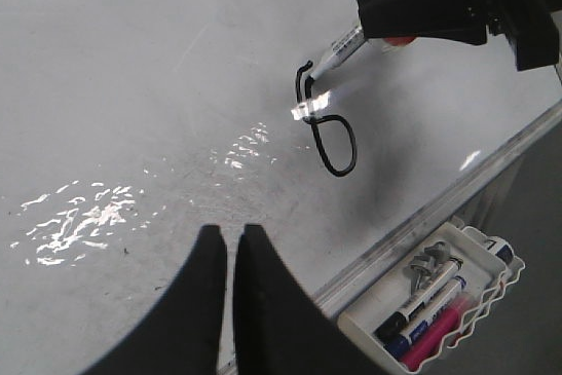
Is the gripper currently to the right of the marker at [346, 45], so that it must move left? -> No.
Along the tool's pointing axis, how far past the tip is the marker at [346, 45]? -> Around 23.7 centimeters.
